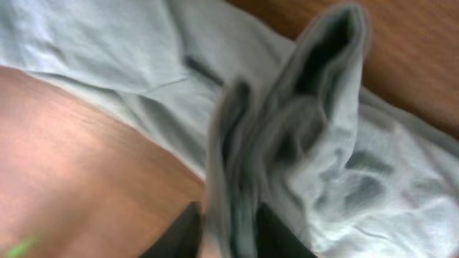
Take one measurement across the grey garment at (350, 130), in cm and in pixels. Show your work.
Actual span ≈ 15.8 cm
Edge pixels: (210, 130), (437, 130)
Apparent span = 437 - 210 = 227 px
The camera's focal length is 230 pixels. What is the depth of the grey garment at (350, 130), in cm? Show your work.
Distance from the camera = focal length × actual span / apparent span = 230 × 15.8 / 227 = 16.0 cm
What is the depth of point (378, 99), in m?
0.159
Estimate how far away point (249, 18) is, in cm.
16.4
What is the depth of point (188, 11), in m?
0.168
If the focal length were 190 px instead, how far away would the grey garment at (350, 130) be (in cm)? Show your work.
Distance from the camera = focal length × actual span / apparent span = 190 × 15.8 / 227 = 13.2 cm
